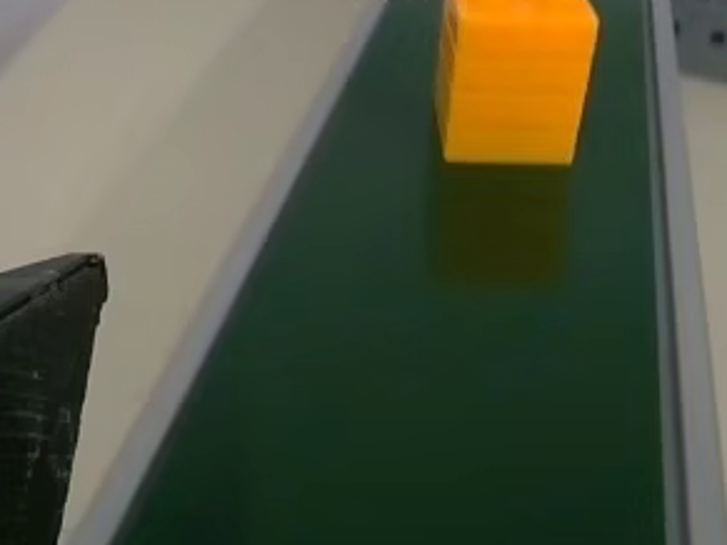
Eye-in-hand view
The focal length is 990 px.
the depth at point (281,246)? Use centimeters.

19.1 centimeters

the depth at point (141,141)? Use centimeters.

38.6 centimeters

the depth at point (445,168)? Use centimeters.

21.2 centimeters

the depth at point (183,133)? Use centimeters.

39.0 centimeters

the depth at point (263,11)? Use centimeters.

47.1 centimeters

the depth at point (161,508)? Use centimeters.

14.2 centimeters

